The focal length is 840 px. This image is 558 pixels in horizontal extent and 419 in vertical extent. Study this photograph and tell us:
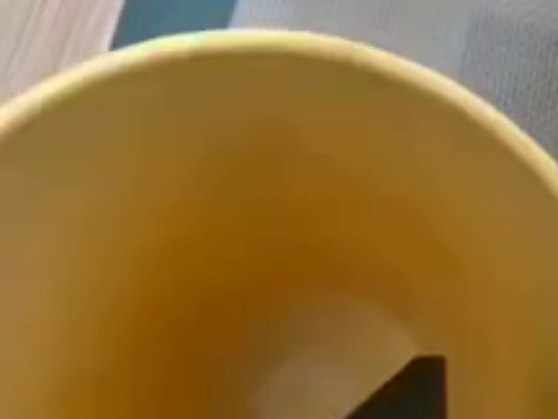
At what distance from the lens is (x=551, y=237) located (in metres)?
0.092

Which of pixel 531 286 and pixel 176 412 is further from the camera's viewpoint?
pixel 176 412

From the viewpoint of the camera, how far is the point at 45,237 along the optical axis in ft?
0.358

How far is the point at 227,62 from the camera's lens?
0.097m

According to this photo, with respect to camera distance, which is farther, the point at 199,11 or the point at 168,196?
the point at 199,11

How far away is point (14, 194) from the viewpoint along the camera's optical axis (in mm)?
101

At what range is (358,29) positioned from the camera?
0.220 metres

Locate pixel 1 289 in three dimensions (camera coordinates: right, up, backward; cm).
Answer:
(-3.2, -1.0, -10.7)

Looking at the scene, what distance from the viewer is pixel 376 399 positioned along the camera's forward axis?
0.090m

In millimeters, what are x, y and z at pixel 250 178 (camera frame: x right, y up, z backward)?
(-3, 4, -120)

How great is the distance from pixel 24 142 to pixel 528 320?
63mm

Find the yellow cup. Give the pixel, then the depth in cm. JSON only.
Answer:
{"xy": [235, 340], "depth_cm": 15.5}

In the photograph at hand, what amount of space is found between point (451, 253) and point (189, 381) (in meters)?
0.057

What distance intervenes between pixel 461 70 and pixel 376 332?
9.0 cm

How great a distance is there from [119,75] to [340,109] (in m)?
0.025

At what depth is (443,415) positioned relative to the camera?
0.089m

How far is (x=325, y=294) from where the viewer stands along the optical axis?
0.495 feet
